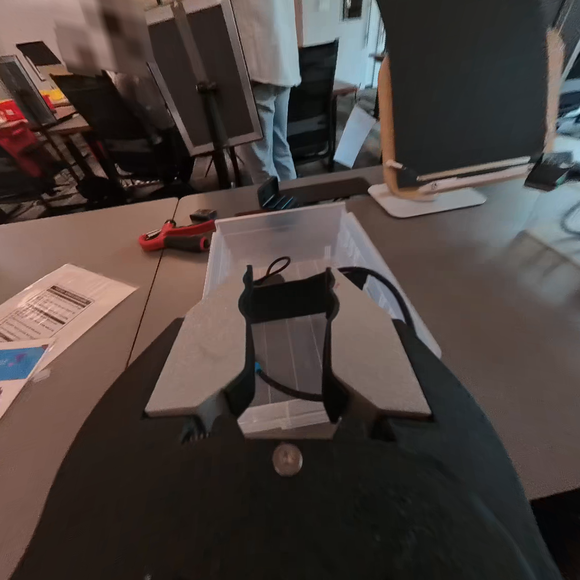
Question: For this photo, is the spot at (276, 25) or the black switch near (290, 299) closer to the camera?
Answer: the black switch near (290, 299)

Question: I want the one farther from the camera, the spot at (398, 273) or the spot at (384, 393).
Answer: the spot at (398, 273)

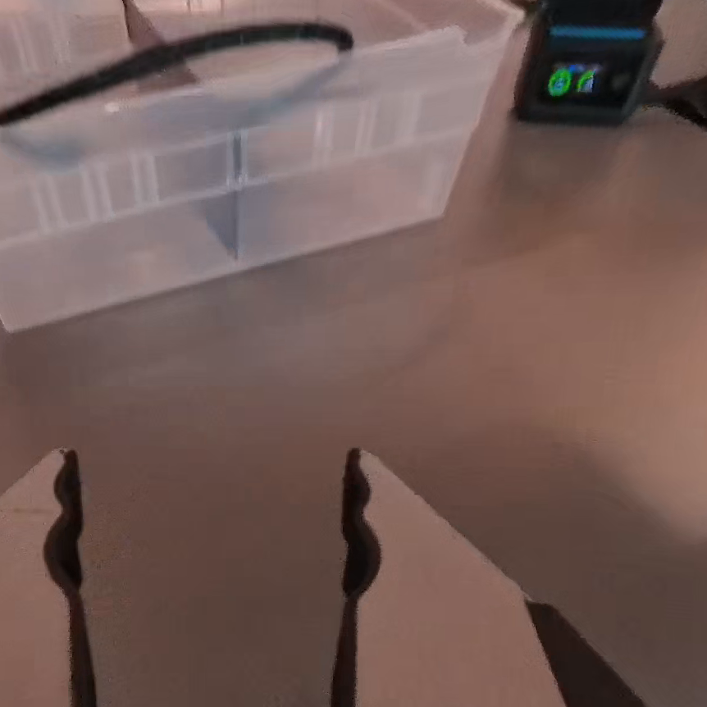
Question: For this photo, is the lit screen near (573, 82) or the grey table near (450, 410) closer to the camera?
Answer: the grey table

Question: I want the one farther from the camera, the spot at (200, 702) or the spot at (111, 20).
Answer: the spot at (111, 20)

